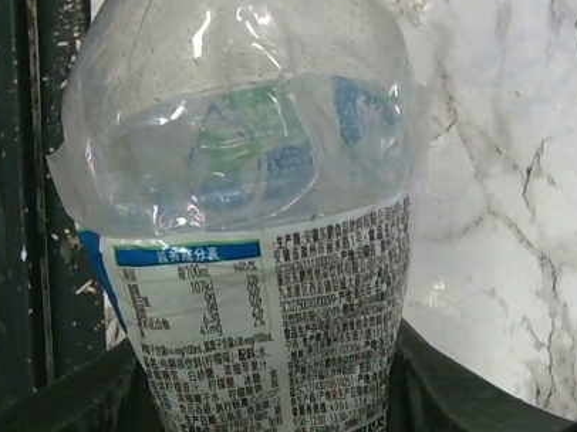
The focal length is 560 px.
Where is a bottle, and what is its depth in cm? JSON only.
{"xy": [236, 159], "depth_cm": 7.9}
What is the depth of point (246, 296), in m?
0.084
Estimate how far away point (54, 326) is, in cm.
27.1
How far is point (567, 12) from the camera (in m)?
0.234
